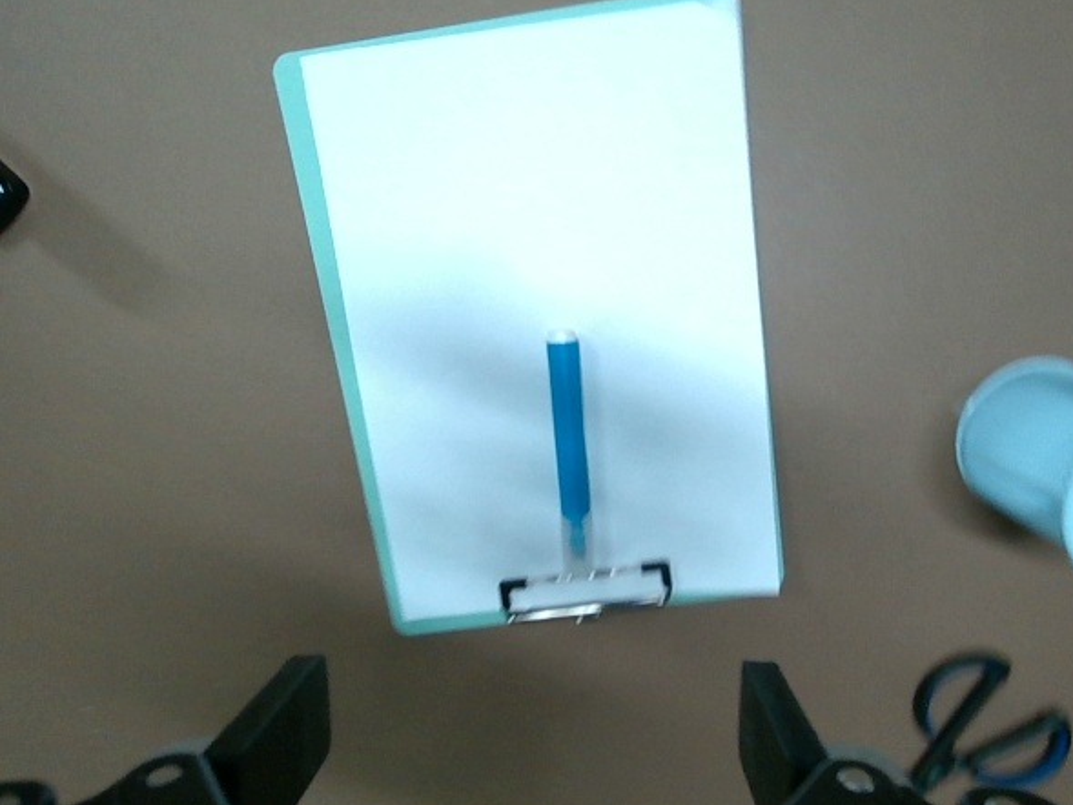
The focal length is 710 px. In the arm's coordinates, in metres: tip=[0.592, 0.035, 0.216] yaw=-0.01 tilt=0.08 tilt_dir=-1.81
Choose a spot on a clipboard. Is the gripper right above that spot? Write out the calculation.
Clipboard: pixel (520, 177)
Spot straight below the gripper: (569, 459)
Error right in the picture ≈ -0.022 m
Error up in the picture ≈ 0.142 m
Picture right, in the arm's axes = (cos(yaw), sin(yaw)) = (cos(-0.01), sin(-0.01)) = (1.000, -0.010)
Picture up, in the arm's axes = (-sin(yaw), cos(yaw)) = (0.010, 1.000)
Move = error right · picture right + error up · picture up = -0.022 · (1.000, -0.010) + 0.142 · (0.010, 1.000) = (-0.021, 0.142) m
Goal = tip + move = (0.592, 0.035) + (-0.021, 0.142) = (0.571, 0.177) m
Length of the move = √((-0.021)² + 0.142²) = 0.144 m
Lined up (within 0.02 m)? 0.144 ≥ 0.02, so no
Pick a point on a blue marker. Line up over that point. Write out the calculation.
Blue marker: pixel (565, 365)
Spot straight below the gripper: (569, 459)
Error right in the picture ≈ -0.001 m
Error up in the picture ≈ 0.049 m
Picture right, in the arm's axes = (cos(yaw), sin(yaw)) = (cos(-0.01), sin(-0.01)) = (1.000, -0.010)
Picture up, in the arm's axes = (-sin(yaw), cos(yaw)) = (0.010, 1.000)
Move = error right · picture right + error up · picture up = -0.001 · (1.000, -0.010) + 0.049 · (0.010, 1.000) = (-0.001, 0.049) m
Goal = tip + move = (0.592, 0.035) + (-0.001, 0.049) = (0.591, 0.084) m
Length of the move = √((-0.001)² + 0.049²) = 0.049 m
Already lined up (within 0.02 m)? 0.049 ≥ 0.02, so no
